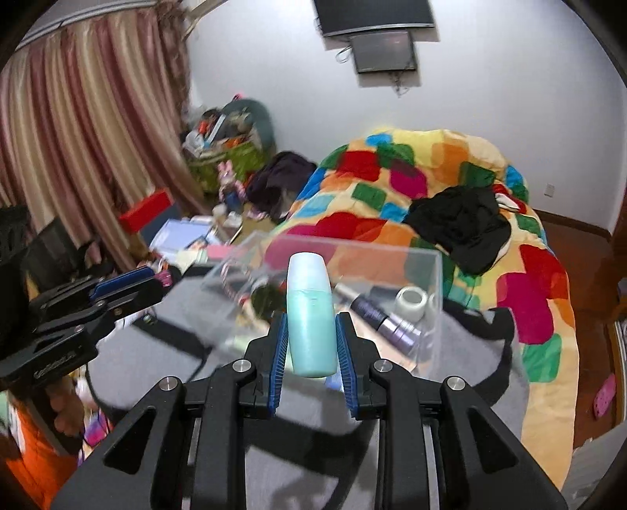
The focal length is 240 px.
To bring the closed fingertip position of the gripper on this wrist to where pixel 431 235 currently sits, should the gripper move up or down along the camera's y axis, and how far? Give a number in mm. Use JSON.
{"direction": "up", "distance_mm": 95}

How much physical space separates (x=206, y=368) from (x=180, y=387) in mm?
223

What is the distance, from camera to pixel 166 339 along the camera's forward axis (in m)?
0.293

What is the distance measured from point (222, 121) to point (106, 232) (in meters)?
1.237

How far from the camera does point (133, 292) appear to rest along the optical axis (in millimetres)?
129

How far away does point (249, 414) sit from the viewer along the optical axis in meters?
0.064

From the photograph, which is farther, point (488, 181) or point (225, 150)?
point (225, 150)

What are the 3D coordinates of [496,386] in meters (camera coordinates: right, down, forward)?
(0.193, 0.129, 0.166)

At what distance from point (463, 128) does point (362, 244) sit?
1560mm

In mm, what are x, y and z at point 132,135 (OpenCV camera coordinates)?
(-1333, -947, 1293)

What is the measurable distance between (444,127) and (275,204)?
123.9cm

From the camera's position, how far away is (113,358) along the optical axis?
10.12 inches

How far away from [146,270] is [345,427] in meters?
0.217

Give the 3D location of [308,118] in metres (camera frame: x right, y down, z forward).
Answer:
(0.006, -1.073, 1.610)

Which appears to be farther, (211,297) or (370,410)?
(211,297)

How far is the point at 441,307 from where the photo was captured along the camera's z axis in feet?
0.612

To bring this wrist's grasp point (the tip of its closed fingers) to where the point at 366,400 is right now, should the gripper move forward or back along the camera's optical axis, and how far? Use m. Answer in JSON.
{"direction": "back", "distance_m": 0.064}

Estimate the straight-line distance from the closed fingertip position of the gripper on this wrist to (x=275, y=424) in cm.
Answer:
13.7

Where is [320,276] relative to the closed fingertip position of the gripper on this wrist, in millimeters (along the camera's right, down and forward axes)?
(6, -27, 4)

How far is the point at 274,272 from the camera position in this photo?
38.1 centimetres

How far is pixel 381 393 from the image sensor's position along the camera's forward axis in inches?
2.66

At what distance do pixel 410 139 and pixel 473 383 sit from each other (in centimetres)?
81.1

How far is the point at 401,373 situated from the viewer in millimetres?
71

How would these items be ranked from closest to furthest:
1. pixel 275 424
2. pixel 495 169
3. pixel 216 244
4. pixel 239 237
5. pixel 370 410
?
1. pixel 370 410
2. pixel 275 424
3. pixel 495 169
4. pixel 216 244
5. pixel 239 237

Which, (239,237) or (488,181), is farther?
(239,237)

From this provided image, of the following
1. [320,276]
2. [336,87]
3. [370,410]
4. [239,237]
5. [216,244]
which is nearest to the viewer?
[370,410]

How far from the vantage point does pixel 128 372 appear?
0.242 metres
